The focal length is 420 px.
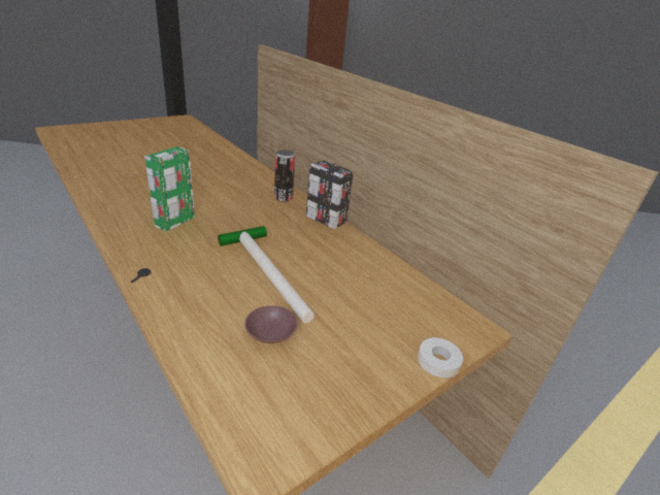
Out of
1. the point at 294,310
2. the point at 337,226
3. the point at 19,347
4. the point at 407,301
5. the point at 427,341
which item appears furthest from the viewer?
the point at 19,347

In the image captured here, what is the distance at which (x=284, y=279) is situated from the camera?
0.814 metres

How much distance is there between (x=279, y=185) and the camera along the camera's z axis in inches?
44.30

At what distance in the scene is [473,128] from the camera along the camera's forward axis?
43.20 inches

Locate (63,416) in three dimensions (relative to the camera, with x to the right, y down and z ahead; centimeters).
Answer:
(-91.1, 57.6, 142.6)

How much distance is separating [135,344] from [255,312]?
4.031 feet

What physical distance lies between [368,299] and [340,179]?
1.014ft

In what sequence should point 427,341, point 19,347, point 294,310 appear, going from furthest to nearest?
point 19,347
point 294,310
point 427,341

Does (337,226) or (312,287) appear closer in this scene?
(312,287)

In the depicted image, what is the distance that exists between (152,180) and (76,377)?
1064 millimetres

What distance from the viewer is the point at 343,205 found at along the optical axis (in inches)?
41.10

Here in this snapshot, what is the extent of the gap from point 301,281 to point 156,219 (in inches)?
15.10

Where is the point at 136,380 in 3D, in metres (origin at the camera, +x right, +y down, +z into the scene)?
(-0.731, 0.501, 1.578)

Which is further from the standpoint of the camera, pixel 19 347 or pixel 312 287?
pixel 19 347

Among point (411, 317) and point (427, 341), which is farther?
point (411, 317)

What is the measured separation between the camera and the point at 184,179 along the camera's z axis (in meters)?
0.960

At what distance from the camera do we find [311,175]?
1.032 m

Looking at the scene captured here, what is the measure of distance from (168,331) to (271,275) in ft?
0.716

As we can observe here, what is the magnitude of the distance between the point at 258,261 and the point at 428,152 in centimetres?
65.0

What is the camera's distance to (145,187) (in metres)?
1.149

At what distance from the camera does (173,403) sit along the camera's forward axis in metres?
1.509

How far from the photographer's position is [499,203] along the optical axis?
3.591 ft

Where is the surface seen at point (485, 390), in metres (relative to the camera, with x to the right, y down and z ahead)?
(0.483, 0.445, 1.299)
